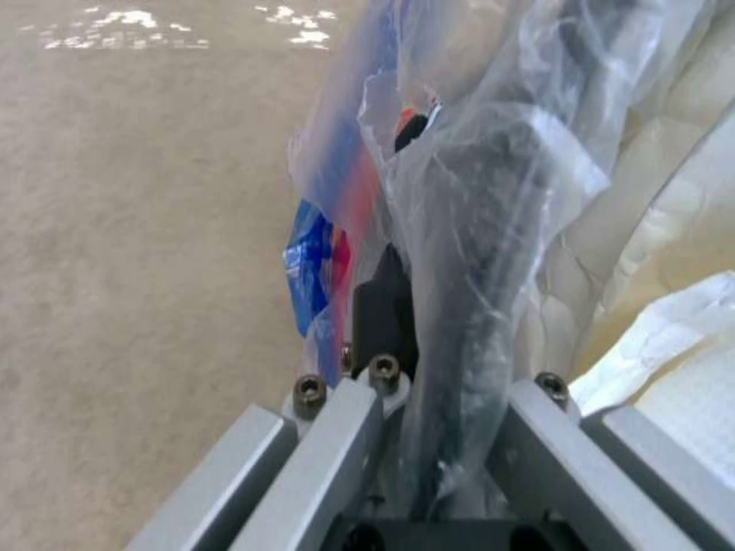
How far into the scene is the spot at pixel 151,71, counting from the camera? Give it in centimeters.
44.0 centimeters
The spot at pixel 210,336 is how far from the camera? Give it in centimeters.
43.8 centimeters
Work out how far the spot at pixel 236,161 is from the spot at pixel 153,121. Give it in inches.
3.9 inches
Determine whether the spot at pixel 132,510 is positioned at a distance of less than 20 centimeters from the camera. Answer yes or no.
No
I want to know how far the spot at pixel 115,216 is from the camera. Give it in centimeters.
41.9 centimeters
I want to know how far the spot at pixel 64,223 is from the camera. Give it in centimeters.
40.6 centimeters
